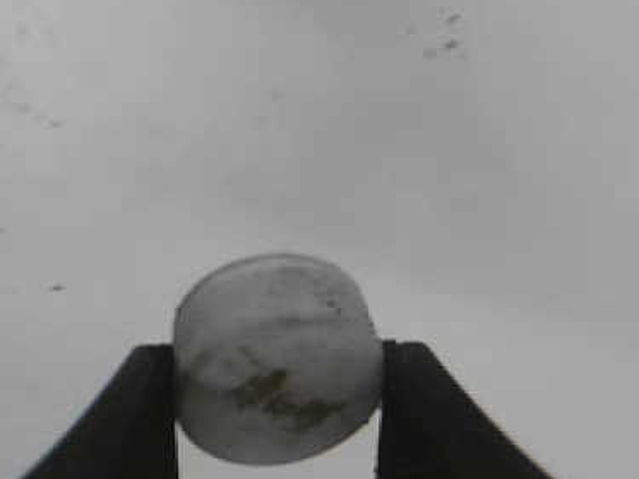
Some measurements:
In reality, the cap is 28 mm wide.
